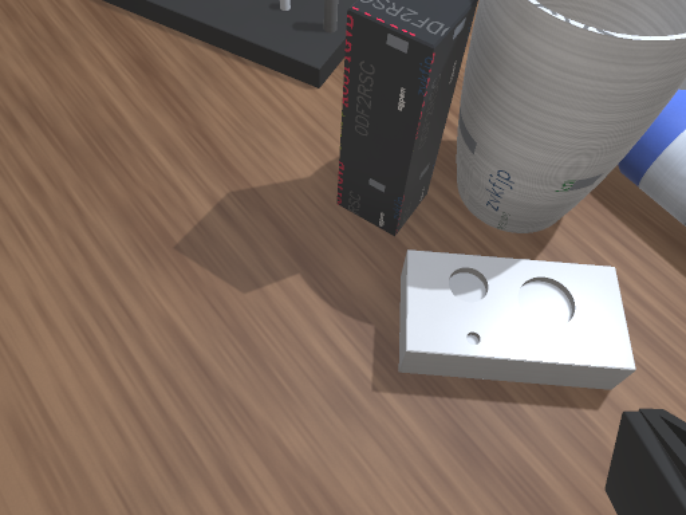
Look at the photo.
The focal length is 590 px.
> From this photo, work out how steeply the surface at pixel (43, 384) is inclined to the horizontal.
~0 degrees.
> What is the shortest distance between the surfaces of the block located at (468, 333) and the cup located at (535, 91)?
~3 centimeters.
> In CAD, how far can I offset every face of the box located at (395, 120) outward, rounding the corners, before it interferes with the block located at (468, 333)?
~2 centimeters.
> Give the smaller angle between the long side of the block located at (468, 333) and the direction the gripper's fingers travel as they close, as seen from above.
~4 degrees.
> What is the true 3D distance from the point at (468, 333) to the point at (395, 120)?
~10 centimeters.
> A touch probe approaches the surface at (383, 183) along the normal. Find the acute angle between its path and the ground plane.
~0 degrees.
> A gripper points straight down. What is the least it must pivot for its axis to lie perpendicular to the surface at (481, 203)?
~78 degrees.
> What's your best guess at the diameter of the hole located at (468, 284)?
~2 centimeters.
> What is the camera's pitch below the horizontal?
~58 degrees.
